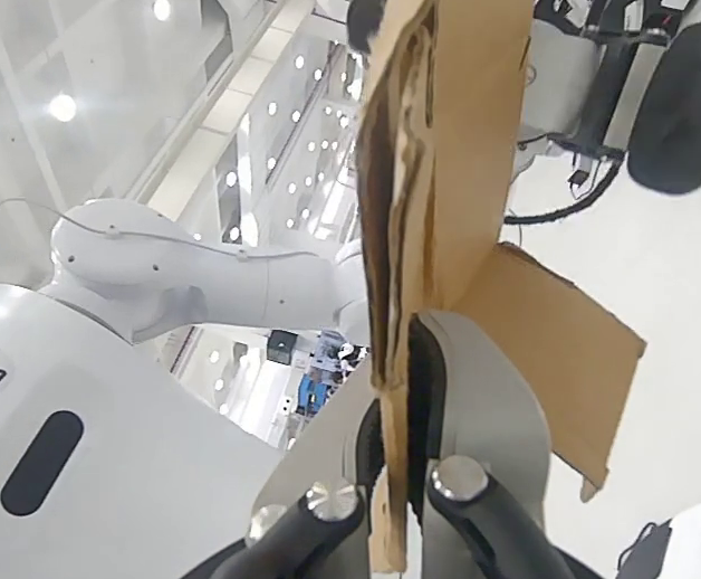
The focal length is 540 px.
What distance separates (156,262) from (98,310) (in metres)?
0.069

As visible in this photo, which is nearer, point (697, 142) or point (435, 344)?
point (435, 344)

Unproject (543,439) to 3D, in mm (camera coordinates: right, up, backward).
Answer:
(36, -27, -92)

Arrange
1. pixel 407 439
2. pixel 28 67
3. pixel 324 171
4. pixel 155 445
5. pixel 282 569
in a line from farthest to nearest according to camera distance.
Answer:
pixel 324 171
pixel 28 67
pixel 155 445
pixel 407 439
pixel 282 569

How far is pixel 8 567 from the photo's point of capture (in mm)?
291

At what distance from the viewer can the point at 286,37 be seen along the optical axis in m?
6.879

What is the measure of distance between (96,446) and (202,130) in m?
6.437

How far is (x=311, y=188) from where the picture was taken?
719.7 cm

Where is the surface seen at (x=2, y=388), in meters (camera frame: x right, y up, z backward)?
(-0.210, -0.060, -0.332)

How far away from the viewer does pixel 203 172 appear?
20.305 feet

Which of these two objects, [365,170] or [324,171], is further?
[324,171]

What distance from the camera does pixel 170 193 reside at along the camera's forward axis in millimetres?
6090

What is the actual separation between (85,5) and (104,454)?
5553mm

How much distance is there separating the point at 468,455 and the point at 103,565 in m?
0.321

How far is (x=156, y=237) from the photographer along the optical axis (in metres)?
0.538

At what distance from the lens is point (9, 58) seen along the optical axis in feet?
14.456

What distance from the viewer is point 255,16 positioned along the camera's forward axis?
683.4 cm

